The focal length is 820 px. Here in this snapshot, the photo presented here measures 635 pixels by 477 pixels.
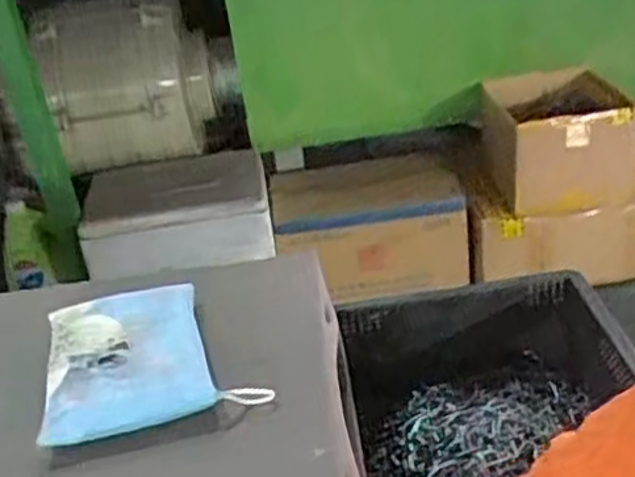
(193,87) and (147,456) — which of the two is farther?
(193,87)

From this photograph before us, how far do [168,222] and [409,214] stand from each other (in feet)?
1.883

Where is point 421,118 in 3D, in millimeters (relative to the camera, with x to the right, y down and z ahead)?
(349, -401, 2739)

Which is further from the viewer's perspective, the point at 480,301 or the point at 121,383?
the point at 480,301

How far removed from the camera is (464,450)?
622 millimetres

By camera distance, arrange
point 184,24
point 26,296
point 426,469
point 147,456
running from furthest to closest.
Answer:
point 184,24, point 26,296, point 426,469, point 147,456

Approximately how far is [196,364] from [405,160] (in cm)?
158.2

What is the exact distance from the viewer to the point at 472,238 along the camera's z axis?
6.649 ft

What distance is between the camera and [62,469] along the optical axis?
54.5cm

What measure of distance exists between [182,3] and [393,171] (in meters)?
0.708

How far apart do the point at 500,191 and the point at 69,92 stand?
1160 millimetres

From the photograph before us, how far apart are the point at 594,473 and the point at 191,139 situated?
97.29 inches

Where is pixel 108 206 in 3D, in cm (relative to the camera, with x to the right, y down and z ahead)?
(-55.8, -8.4, 219.5)

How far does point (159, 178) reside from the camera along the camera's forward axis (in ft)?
6.878

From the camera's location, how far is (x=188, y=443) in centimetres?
56.4

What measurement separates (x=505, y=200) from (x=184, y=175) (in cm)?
80.9

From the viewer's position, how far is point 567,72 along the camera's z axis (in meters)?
2.340

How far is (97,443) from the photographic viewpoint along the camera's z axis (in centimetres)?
55.6

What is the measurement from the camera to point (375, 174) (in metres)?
2.001

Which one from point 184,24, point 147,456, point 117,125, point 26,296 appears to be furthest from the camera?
point 184,24

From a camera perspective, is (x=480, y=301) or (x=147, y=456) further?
(x=480, y=301)

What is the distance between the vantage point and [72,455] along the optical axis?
0.550 metres

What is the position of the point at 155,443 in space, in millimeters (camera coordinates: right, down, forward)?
(-111, 141, 562)
